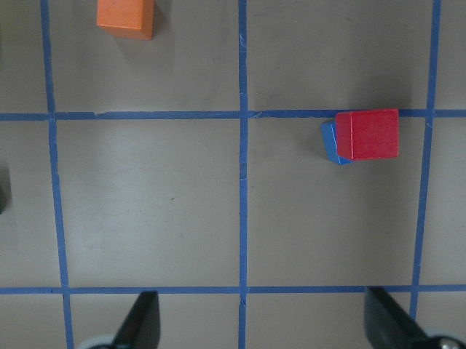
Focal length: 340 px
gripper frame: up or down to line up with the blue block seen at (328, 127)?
up

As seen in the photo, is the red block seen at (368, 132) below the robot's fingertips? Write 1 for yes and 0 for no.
0

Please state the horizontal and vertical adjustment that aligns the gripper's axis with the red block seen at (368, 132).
right: 0.122 m, then up: 0.084 m

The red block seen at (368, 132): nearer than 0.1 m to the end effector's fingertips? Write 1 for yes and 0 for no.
0

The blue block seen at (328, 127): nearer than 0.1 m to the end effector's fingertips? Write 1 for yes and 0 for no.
0

